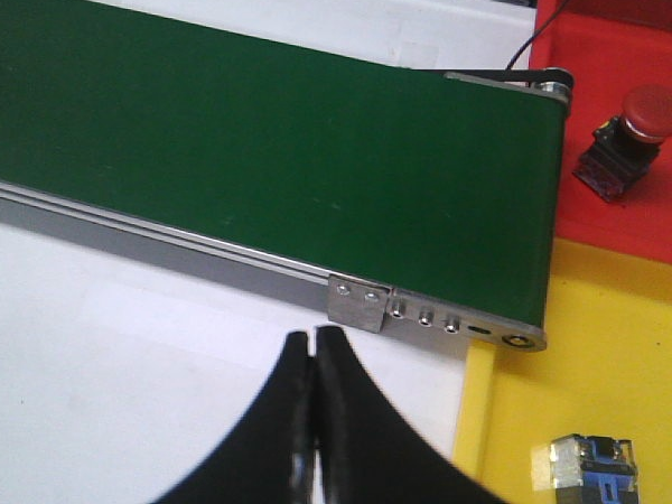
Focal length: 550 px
Input: Splitting the image down the middle, would the left piece hold more or less of the red tray @ (x=610, y=38) than the right piece?
A. less
B. more
Output: A
Input: A hand reaching in from which edge of the photo is more likely to knock the yellow tray @ (x=600, y=381), right or left?
A. right
B. left
Output: A
